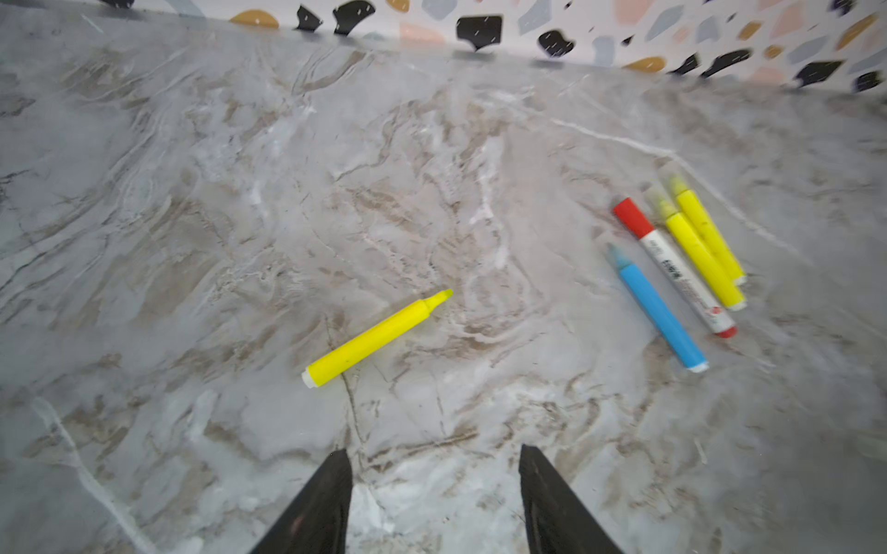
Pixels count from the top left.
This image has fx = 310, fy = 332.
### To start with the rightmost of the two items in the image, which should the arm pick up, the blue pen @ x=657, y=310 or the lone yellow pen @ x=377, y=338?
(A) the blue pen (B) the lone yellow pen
(A) the blue pen

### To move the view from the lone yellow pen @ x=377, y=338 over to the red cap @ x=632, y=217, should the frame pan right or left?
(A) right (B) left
(A) right

